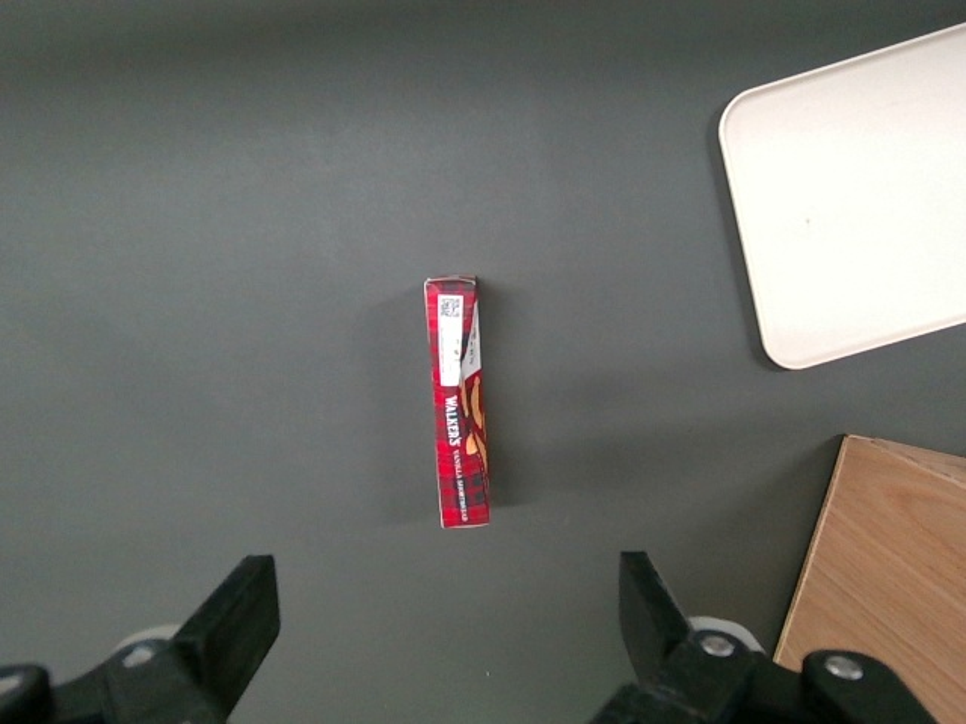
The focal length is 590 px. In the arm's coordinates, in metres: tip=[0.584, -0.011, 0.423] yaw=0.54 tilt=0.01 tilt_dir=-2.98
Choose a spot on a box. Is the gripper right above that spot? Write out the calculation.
Box: at (461, 460)
Going straight down, the gripper lands at: (473, 367)
Gap right in the picture ~ -0.010 m
Gap up in the picture ~ -0.075 m
Picture right, in the arm's axes = (cos(yaw), sin(yaw)) = (cos(0.54), sin(0.54)) = (0.858, 0.514)
Picture up, in the arm's axes = (-sin(yaw), cos(yaw)) = (-0.514, 0.858)
Move = gap right * picture right + gap up * picture up = -0.010 * (0.858, 0.514) + (-0.075) * (-0.514, 0.858) = (0.030, -0.069) m
Target = tip + move = (0.584, -0.011) + (0.030, -0.069) = (0.614, -0.080) m
Distance to move = sqrt(0.030**2 + (-0.069)**2) = 0.075 m
Lined up (within 0.02 m)? 0.075 >= 0.02, so no
